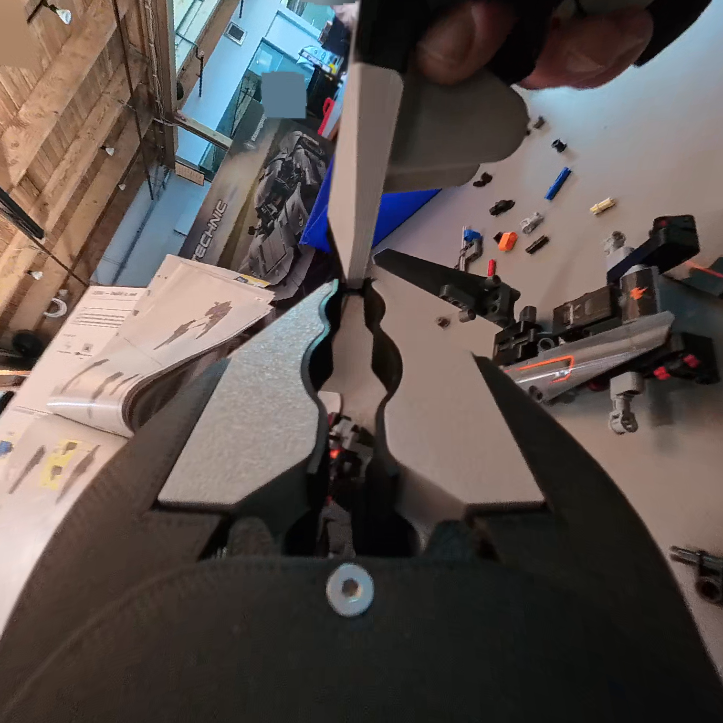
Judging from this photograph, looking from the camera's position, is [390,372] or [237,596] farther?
[390,372]

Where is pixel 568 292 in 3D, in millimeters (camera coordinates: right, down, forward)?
(126, -44, 233)

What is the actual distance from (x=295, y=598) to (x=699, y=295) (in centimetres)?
20.6

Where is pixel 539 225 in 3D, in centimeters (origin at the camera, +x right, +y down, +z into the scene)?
(13.0, -10.2, 27.5)

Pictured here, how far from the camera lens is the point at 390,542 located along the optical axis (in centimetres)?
30.0

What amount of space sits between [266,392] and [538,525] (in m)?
0.06

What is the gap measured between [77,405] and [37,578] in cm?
46.3

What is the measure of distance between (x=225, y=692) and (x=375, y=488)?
0.31 metres

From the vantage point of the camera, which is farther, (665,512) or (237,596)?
(665,512)

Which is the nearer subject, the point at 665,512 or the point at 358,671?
the point at 358,671

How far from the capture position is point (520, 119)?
0.12 metres

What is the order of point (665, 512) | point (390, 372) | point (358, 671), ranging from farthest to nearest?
point (665, 512), point (390, 372), point (358, 671)

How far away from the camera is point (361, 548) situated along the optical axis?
33.3 centimetres

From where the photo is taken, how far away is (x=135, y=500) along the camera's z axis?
66 mm

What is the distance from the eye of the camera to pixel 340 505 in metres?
0.37

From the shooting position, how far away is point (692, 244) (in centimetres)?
15.6

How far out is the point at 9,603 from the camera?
14.98 inches

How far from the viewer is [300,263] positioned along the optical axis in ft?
2.10

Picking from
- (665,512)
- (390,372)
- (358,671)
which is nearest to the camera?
(358,671)

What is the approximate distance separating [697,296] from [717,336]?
2.2 centimetres

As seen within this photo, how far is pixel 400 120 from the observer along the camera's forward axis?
11.0 cm

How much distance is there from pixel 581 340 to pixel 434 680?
0.560ft

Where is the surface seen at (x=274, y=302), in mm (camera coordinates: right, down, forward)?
(-143, -102, 621)
